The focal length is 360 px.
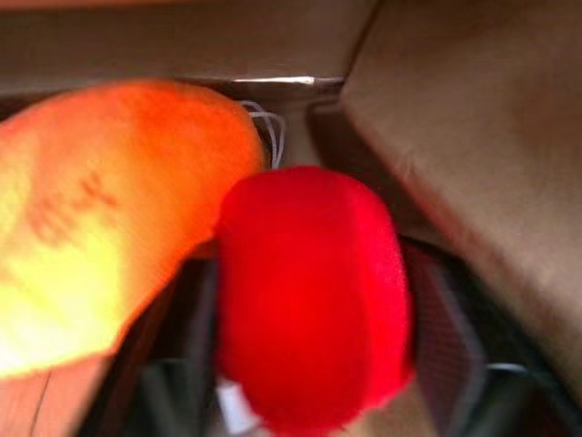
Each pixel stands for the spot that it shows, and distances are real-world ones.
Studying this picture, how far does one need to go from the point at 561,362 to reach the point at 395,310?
29 mm

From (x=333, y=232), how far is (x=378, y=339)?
0.024m

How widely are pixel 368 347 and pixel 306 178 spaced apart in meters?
0.043

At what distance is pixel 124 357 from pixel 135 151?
0.203 ft

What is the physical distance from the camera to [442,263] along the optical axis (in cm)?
7.6

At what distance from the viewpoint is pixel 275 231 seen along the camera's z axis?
8.2 cm

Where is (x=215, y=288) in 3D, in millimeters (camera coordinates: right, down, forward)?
(-16, 15, 80)

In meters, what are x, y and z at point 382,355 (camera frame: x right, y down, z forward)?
(0.019, 0.028, 0.072)

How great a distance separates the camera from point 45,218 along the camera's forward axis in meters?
0.099

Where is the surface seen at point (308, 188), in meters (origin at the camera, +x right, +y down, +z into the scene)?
(0.006, -0.008, 0.089)

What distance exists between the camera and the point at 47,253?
3.84 inches

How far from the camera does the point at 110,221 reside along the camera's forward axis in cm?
9.9

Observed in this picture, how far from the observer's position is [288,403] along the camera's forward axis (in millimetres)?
73

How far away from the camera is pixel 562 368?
0.060 metres

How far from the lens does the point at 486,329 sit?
0.207 ft

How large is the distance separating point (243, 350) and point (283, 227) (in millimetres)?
28

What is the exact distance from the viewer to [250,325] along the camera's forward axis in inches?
2.96

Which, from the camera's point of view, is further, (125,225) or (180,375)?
(125,225)

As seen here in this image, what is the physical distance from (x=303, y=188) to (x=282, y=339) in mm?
36

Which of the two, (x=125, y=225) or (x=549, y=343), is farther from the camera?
(x=125, y=225)

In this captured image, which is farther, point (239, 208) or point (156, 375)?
point (239, 208)
